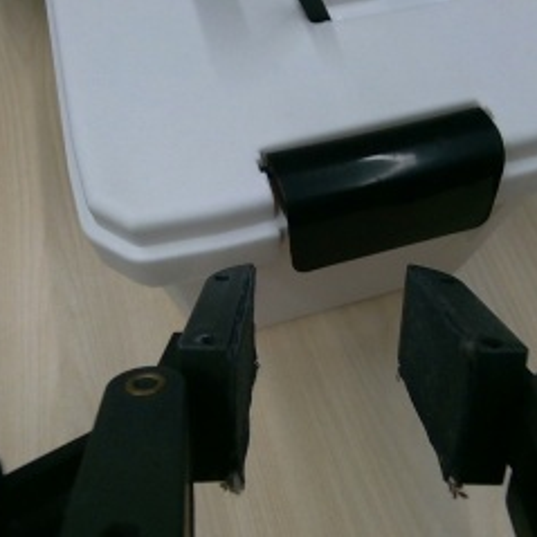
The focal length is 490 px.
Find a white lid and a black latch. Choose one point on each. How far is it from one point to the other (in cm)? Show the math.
White lid: pixel (203, 82), depth ≈ 14.9 cm
Black latch: pixel (392, 187), depth ≈ 13.9 cm
Offset in the image plane ≈ 6.5 cm
Depth offset = 14.9 - 13.9 = 1.0 cm
Total distance = √(offset in the image plane² + depth offset²) = √(6.5² + 1.0²) = 6.6 cm
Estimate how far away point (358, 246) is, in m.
0.150
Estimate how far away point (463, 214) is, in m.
0.151
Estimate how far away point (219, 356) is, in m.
0.073
